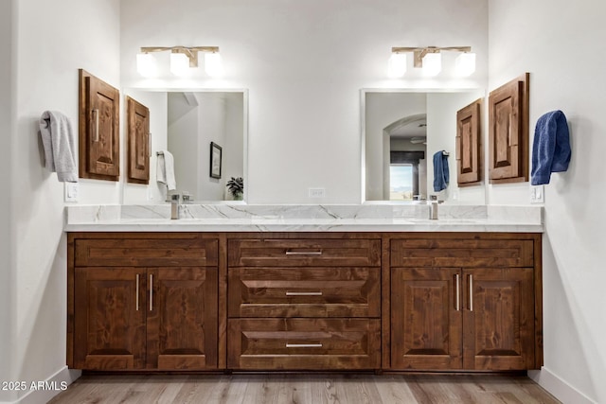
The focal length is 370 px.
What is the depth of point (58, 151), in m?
1.733
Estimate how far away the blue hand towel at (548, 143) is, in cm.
175.2
